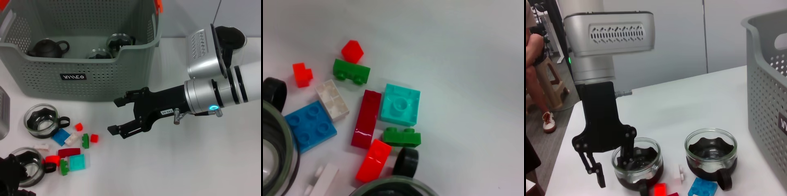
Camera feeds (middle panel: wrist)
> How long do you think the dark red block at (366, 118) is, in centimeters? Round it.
About 5 cm.
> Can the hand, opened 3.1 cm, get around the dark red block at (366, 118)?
Yes.
